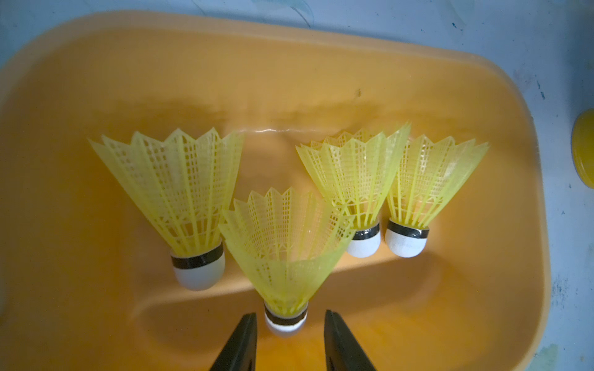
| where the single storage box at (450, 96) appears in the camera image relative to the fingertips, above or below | Above |
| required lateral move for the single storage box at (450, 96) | Right |
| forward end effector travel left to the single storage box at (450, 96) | 62 mm |
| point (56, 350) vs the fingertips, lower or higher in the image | Lower |
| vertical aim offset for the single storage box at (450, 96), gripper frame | 83 mm up |
